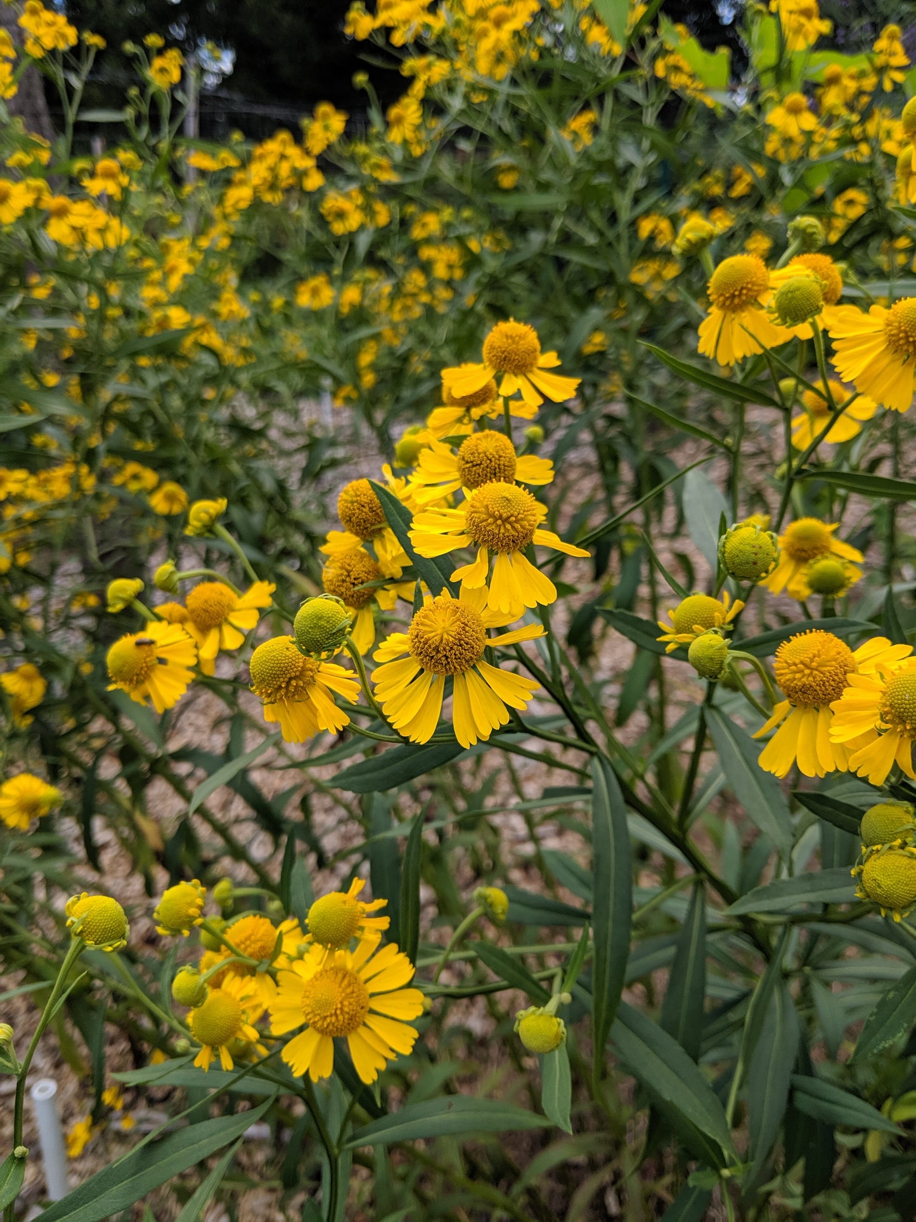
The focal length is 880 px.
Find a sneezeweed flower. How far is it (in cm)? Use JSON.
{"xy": [499, 535], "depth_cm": 17.2}
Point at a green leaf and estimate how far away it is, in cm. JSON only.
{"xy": [608, 901], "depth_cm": 19.3}
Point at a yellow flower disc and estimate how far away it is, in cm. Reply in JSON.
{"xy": [814, 668], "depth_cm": 17.1}
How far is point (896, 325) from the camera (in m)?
0.176
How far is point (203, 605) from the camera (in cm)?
23.4
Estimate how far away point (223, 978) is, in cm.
20.8
